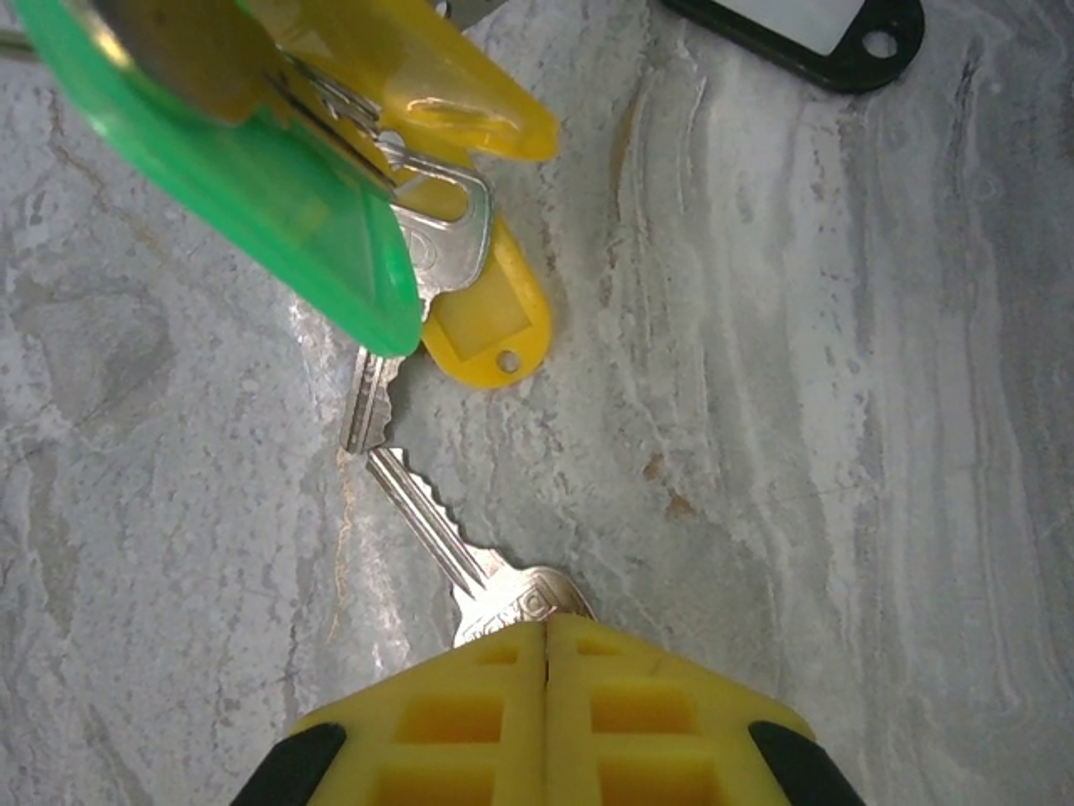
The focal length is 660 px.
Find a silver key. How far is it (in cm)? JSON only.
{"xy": [428, 504], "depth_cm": 11.6}
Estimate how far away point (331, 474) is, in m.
0.12
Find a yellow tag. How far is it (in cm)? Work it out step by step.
Location: (487, 319)
Endpoints: (453, 376), (532, 274)
Apparent size = sqrt((532 - 453)^2 + (376 - 274)^2) = 129 px
Actual size ≈ 2.2 cm
Depth = focal length * actual size / apparent size = 660 * 2.2 / 129 = 11.3 cm
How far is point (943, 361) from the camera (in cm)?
10.5
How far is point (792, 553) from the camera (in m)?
0.11
